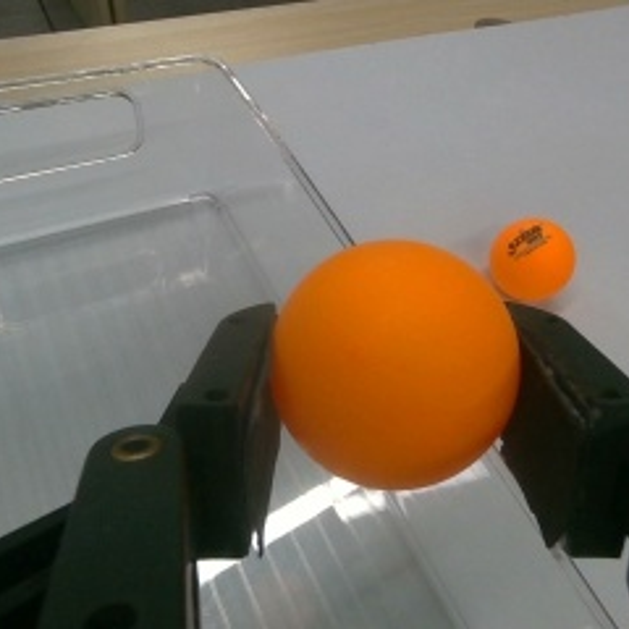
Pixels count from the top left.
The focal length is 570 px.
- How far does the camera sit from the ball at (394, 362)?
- approx. 7.0 cm
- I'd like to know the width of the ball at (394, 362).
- approx. 3.4 cm
